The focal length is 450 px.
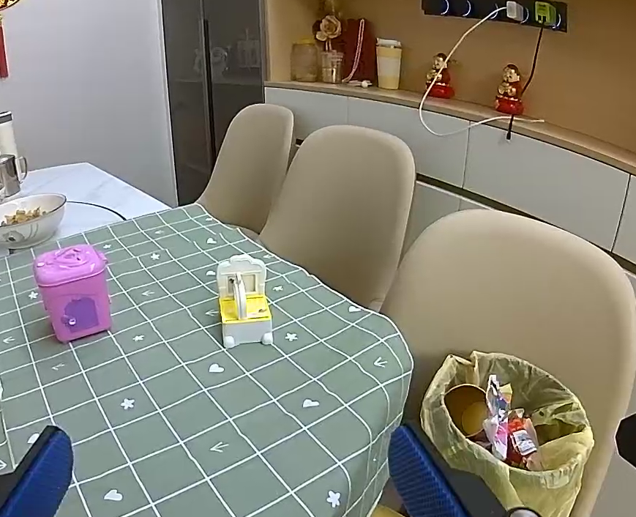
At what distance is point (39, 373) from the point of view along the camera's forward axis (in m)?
0.41

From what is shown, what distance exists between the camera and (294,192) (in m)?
1.23

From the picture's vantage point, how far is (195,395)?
0.41 m

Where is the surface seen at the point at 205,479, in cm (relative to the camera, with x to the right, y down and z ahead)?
(-8.6, 17.6, 31.9)

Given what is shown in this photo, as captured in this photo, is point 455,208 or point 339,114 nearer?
point 455,208

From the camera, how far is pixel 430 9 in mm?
1279

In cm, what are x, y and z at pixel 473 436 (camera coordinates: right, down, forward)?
(19.3, 20.2, 48.3)

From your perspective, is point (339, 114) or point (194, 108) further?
point (194, 108)

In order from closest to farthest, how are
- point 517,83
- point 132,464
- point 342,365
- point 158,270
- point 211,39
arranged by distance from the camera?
point 132,464, point 342,365, point 158,270, point 517,83, point 211,39

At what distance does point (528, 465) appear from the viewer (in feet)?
1.43

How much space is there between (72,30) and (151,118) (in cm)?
64.3

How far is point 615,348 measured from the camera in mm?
495

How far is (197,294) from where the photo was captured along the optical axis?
1.882 feet

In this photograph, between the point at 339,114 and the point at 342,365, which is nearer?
the point at 342,365

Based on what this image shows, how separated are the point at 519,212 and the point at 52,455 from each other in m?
1.08

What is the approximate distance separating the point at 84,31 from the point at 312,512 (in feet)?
7.33

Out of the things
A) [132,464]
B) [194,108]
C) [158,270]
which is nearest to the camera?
[132,464]

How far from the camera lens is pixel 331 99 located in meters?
1.35

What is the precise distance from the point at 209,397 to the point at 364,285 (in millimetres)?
713

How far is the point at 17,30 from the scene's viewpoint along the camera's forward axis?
1532 millimetres

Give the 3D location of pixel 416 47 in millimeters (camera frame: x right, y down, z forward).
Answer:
(356, -705, 1374)

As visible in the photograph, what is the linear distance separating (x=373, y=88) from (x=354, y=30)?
28.4 centimetres

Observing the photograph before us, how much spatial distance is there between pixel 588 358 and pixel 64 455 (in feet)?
2.00
